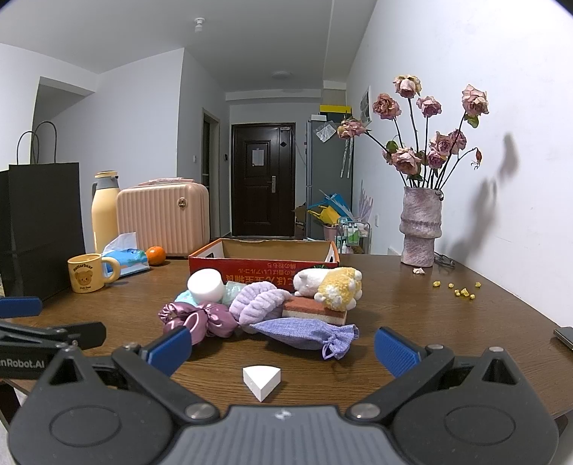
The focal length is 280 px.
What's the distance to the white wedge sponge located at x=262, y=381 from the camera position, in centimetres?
27.4

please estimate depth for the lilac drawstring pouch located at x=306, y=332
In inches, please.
13.5

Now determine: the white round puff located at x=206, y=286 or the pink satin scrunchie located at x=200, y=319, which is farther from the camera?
white round puff

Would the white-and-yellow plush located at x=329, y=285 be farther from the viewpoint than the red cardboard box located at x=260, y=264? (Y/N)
N

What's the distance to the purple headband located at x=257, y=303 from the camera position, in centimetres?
40.2

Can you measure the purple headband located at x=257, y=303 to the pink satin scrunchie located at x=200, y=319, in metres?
0.087

